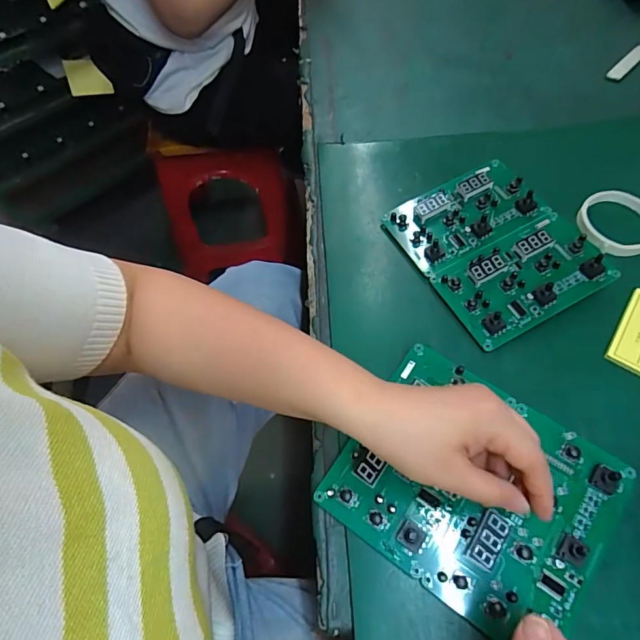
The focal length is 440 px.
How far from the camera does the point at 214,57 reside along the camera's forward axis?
832mm

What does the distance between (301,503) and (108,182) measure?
43.54 inches

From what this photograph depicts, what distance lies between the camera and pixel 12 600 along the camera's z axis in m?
0.17

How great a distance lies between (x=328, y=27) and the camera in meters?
0.77

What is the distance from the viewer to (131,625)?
0.668ft

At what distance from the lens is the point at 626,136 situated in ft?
1.94

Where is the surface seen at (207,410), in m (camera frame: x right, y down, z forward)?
(-0.128, 0.103, 0.510)

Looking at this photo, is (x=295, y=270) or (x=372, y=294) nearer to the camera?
(x=372, y=294)

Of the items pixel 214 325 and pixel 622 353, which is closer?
pixel 214 325

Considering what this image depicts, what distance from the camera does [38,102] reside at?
1.17 meters

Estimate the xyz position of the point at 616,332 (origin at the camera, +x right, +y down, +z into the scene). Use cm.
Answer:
(30.0, 1.3, 44.1)

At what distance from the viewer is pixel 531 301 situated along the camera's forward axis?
44.5cm

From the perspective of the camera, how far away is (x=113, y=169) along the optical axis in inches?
54.05

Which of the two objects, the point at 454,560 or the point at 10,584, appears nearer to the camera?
the point at 10,584

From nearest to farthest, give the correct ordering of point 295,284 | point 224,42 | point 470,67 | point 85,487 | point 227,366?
1. point 85,487
2. point 227,366
3. point 295,284
4. point 470,67
5. point 224,42

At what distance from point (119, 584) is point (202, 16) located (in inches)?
31.74

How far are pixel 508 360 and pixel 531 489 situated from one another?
0.18 m

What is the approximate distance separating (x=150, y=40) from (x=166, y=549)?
2.836 ft

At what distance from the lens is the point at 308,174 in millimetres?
585

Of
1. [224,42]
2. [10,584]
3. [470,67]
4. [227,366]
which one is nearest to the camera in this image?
[10,584]

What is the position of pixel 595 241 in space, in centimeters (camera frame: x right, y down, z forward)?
(31.5, -9.0, 49.9)

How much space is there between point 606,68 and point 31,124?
139.9cm

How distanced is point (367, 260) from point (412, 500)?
0.848 ft
